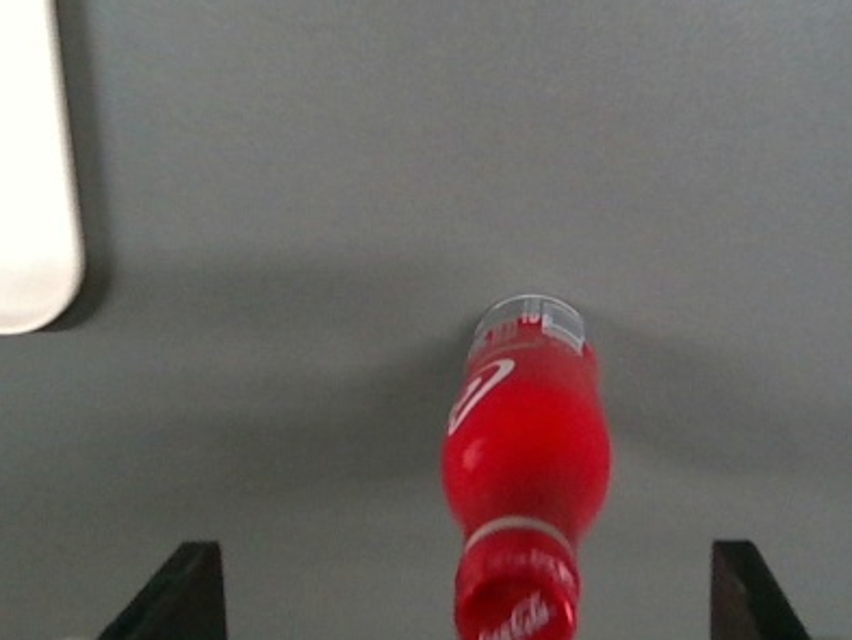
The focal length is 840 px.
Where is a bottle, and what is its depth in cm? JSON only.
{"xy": [527, 452], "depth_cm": 22.4}
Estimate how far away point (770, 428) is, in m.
0.357
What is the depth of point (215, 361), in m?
0.355
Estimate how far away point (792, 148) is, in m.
0.331
